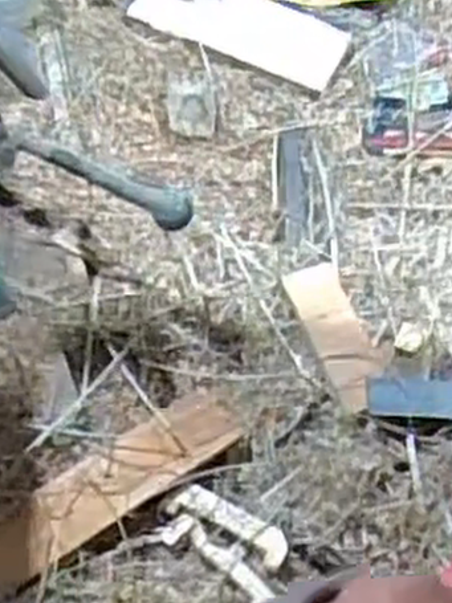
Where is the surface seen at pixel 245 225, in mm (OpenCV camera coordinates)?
(19, -69, 942)

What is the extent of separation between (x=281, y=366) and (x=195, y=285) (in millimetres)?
110

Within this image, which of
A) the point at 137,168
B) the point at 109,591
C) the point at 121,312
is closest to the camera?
the point at 109,591

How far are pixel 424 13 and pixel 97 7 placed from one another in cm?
34.9

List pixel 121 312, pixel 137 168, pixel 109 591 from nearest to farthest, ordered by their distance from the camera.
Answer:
1. pixel 109 591
2. pixel 121 312
3. pixel 137 168

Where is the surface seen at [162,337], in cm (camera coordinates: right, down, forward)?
(-5.2, 2.9, 87.5)

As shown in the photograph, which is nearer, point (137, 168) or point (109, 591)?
point (109, 591)

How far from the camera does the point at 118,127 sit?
1.020m

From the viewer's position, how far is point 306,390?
2.753ft

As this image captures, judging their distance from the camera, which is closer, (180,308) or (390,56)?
(180,308)

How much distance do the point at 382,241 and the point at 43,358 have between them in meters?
0.309

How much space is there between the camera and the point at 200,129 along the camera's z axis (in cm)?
101.7

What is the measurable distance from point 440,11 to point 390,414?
1.603ft

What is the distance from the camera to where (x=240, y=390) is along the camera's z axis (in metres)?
0.844

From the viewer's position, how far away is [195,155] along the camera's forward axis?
1.002 metres

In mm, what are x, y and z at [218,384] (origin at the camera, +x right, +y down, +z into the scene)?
(-6, 67, 849)

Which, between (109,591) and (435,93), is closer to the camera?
(109,591)

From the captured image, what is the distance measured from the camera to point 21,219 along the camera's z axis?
0.925 metres

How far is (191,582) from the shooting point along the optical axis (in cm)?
75.6

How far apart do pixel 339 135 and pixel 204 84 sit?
0.150m

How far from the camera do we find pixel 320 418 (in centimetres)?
82.5

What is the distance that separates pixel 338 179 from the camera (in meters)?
0.967
